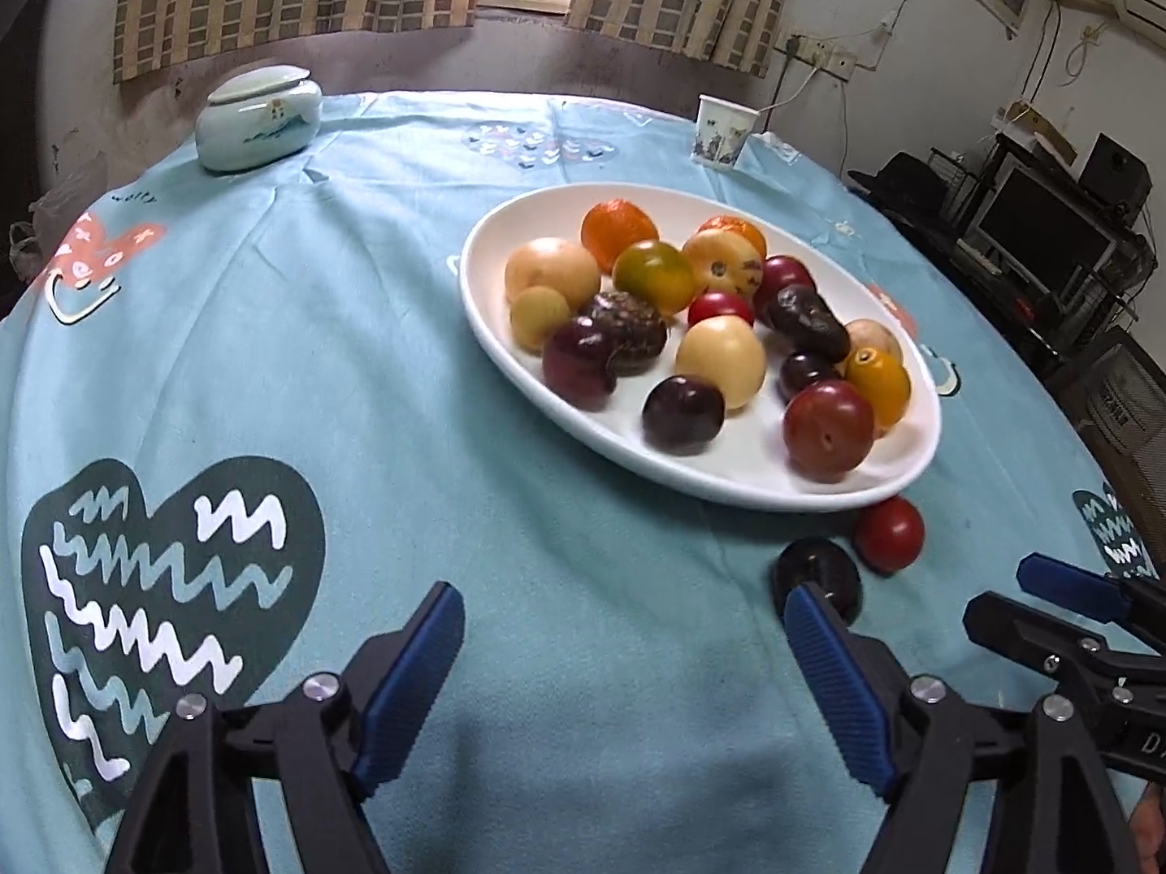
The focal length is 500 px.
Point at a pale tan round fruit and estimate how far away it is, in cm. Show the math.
Position in the image: (720, 350)
Edges: (688, 331), (762, 383)
Size in pixels = sqrt((762 - 688)^2 + (383 - 331)^2) = 90 px
Real size: about 3.8 cm
Distance = focal length * real size / size in pixels = 500 * 3.8 / 90 = 21.1 cm
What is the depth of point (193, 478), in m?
0.134
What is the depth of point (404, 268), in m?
0.239
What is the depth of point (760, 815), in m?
0.114
